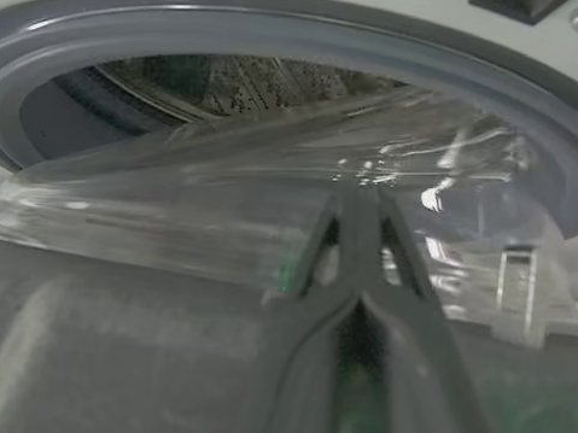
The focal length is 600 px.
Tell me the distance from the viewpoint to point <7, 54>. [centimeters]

22.1

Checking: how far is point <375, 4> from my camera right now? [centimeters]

16.4

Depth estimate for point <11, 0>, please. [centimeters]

19.0

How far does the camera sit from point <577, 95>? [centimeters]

19.1

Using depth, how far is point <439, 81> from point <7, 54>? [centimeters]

15.4

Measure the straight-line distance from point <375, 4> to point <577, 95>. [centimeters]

8.1

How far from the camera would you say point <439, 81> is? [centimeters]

18.4

